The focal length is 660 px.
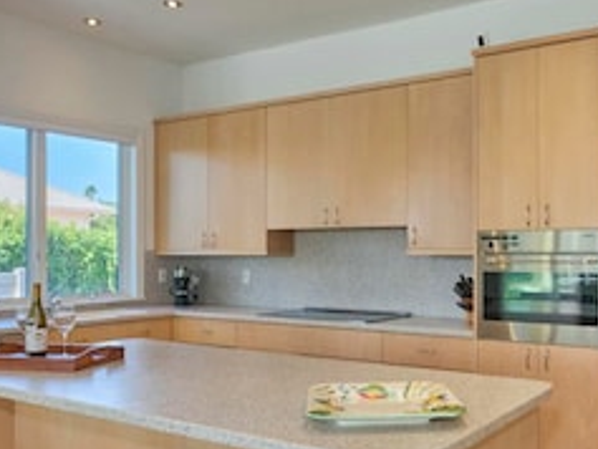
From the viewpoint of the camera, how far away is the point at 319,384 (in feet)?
6.82

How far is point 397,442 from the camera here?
4.67ft

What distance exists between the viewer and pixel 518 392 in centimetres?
190

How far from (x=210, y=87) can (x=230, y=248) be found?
1448 mm

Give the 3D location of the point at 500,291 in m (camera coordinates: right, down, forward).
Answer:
(1.12, 0.37, 3.47)

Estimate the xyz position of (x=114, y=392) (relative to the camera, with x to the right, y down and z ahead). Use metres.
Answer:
(-0.53, 0.50, 2.02)

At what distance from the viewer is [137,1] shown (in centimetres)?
440

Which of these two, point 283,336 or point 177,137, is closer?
point 283,336

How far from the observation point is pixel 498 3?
407cm

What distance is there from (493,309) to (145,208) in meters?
3.11

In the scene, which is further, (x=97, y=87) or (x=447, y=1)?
(x=97, y=87)

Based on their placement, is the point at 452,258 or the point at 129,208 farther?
the point at 129,208

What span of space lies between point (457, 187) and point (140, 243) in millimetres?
2777

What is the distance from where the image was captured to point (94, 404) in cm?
187

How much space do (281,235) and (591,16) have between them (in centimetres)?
257

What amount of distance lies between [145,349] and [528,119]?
2.20 metres

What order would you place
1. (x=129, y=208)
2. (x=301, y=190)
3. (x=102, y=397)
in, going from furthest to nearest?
(x=129, y=208) → (x=301, y=190) → (x=102, y=397)

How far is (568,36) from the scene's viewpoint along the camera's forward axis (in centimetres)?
324

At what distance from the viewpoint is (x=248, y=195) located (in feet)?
16.3

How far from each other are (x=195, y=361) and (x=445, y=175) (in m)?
2.04

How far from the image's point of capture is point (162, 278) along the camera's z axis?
18.7 feet

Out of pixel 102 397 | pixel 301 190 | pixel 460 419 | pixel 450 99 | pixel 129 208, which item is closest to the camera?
pixel 460 419

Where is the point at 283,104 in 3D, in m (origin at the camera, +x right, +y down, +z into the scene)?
(-0.06, -0.83, 4.79)
